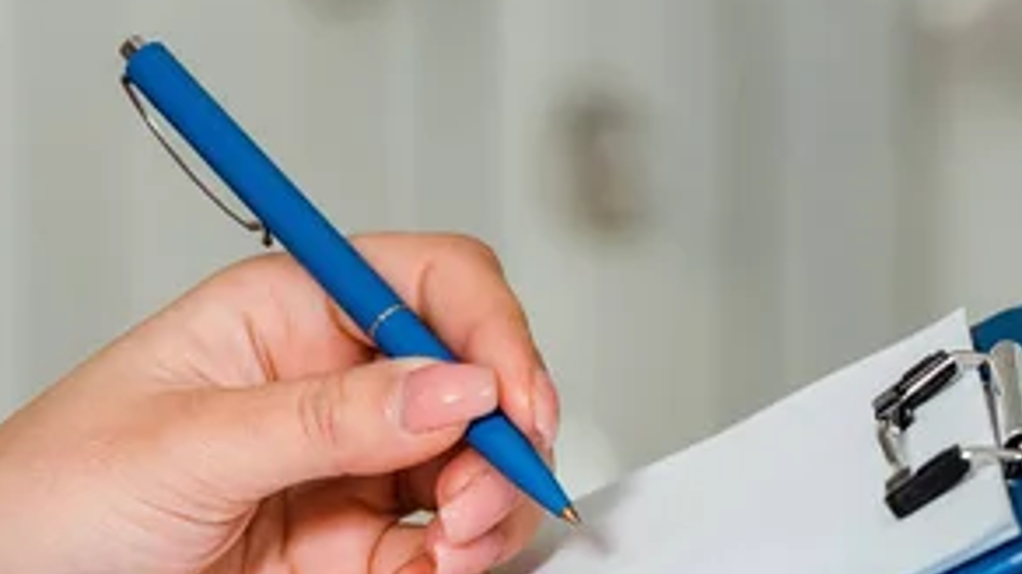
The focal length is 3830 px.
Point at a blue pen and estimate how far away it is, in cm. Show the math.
Location: (323, 250)
Edge pixels: (127, 43), (579, 523)
Size in pixels = sqrt((579 - 127)^2 + (523 - 43)^2) = 659 px
Real size ≈ 14.8 cm
Distance = focal length * real size / size in pixels = 3830 * 14.8 / 659 = 86.0 cm
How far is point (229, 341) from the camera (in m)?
0.895
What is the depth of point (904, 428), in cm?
75.8
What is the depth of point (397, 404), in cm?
81.4
